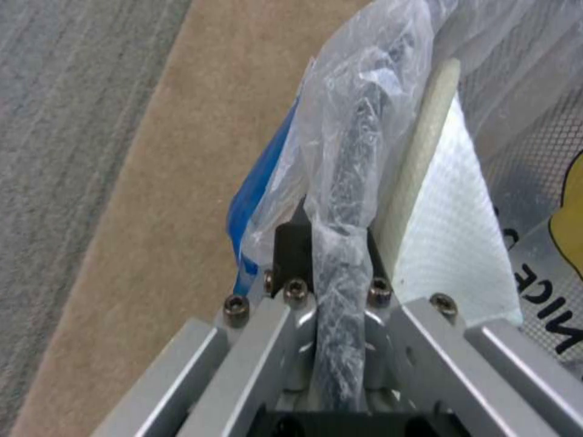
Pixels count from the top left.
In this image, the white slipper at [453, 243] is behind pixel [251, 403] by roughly 64 mm.
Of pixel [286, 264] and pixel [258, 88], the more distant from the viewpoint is pixel [258, 88].
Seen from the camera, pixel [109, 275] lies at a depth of 365 mm.
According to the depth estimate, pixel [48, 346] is 339 mm from the camera.
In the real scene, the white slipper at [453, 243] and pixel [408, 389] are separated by 64 mm, point to point.
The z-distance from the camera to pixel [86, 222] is 389 mm.
